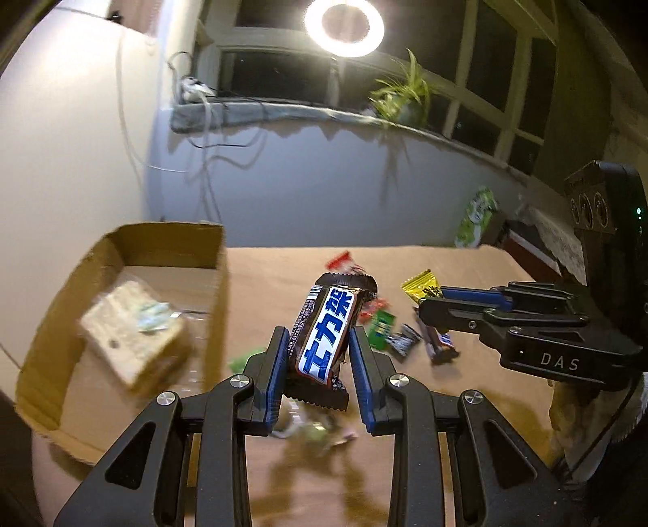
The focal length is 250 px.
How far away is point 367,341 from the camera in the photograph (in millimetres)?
104

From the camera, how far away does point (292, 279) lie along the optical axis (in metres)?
0.305

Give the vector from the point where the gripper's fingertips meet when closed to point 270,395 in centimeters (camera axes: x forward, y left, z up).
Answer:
(-5.7, 1.6, -0.7)

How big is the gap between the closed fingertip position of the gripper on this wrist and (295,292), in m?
0.161

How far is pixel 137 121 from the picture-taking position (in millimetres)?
359

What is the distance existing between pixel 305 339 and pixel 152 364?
0.133 metres

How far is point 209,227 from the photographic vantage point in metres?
0.262

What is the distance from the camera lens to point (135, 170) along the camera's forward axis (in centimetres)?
40.8

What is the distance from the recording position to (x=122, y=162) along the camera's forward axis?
34.4 centimetres

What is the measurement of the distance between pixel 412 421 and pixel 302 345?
6.6cm

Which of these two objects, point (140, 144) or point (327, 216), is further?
point (327, 216)

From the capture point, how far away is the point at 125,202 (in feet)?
1.264

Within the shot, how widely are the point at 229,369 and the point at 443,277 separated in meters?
0.334

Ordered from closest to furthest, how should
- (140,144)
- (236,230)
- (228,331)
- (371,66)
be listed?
(228,331), (140,144), (236,230), (371,66)

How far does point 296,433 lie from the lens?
16.0 cm

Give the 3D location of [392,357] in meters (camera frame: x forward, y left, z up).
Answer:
(0.235, -0.075, -0.091)

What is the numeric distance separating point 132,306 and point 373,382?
0.212 metres

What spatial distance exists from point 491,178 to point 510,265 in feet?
2.117

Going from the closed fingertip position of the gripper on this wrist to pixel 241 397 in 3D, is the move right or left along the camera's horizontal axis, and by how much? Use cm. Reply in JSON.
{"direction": "left", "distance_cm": 2.5}

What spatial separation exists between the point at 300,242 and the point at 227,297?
57.1cm

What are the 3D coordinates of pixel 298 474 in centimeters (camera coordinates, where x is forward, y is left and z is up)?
(13.4, 1.5, -14.9)

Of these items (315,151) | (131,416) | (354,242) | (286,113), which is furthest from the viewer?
(354,242)

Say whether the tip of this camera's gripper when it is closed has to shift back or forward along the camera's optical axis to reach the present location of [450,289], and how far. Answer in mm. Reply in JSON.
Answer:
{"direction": "forward", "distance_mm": 25}

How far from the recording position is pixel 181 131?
1.648ft

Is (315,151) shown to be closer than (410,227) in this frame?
Yes

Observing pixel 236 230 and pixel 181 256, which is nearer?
pixel 181 256

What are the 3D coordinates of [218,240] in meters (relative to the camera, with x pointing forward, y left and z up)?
(0.272, 0.116, 0.032)
